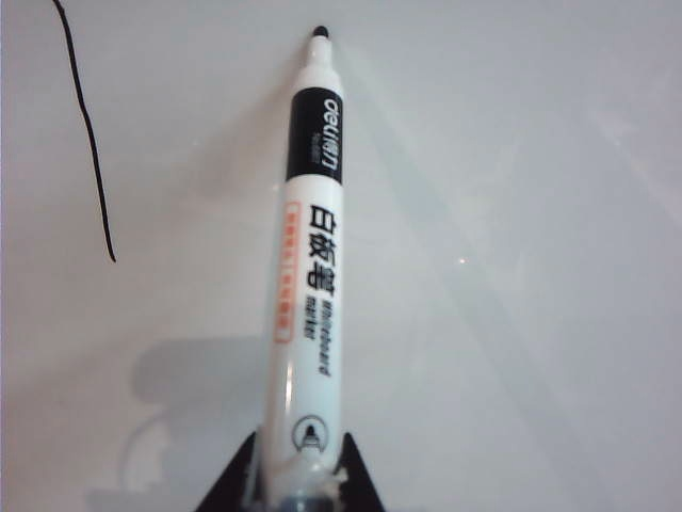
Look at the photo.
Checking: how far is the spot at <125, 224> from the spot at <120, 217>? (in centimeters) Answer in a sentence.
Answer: The actual distance between the spot at <125, 224> and the spot at <120, 217> is close to 0.3 centimeters.
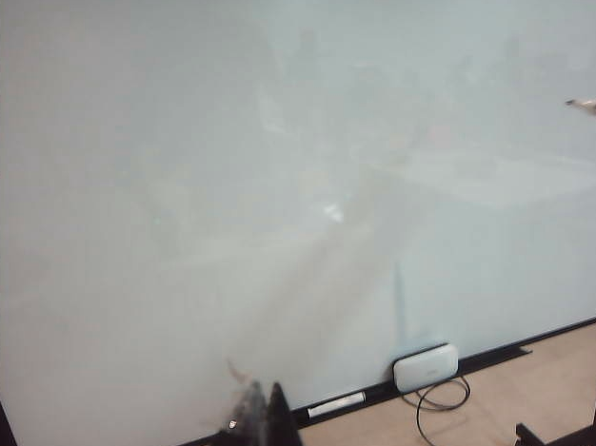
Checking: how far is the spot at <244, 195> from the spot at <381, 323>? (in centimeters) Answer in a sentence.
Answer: The actual distance between the spot at <244, 195> and the spot at <381, 323> is close to 34.4 centimeters.
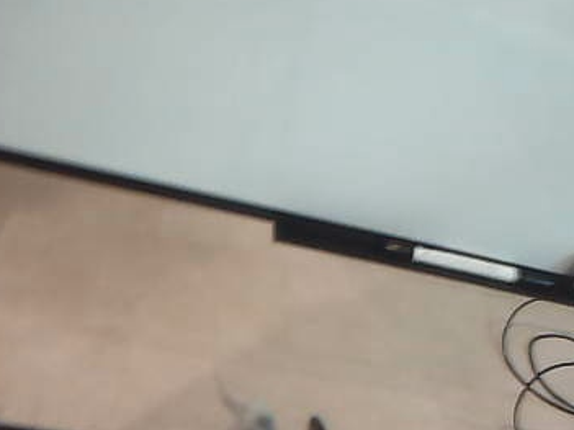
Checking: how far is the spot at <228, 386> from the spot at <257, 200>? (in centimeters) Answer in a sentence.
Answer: The actual distance between the spot at <228, 386> and the spot at <257, 200> is close to 81.6 centimeters.
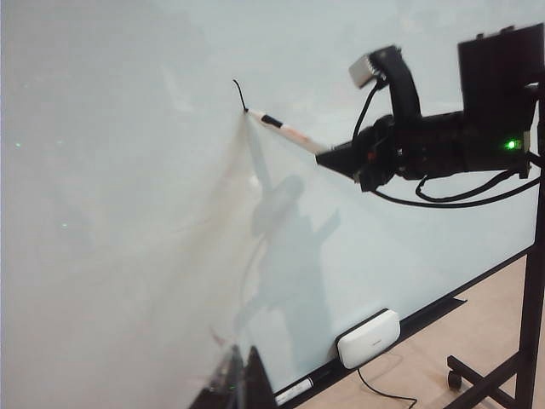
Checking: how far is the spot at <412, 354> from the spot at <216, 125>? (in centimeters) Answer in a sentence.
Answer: The actual distance between the spot at <412, 354> and the spot at <216, 125> is close to 139.6 centimeters.
